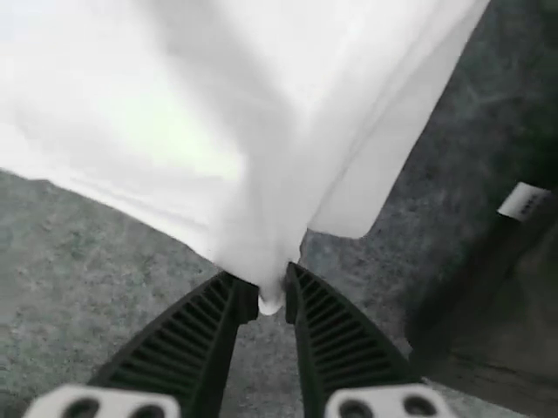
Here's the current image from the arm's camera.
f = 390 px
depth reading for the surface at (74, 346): 19.7 centimeters
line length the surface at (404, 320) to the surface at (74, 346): 16.2 centimeters
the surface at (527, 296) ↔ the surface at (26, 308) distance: 21.6 centimeters
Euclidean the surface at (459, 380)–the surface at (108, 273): 15.5 centimeters
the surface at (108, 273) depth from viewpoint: 17.5 centimeters
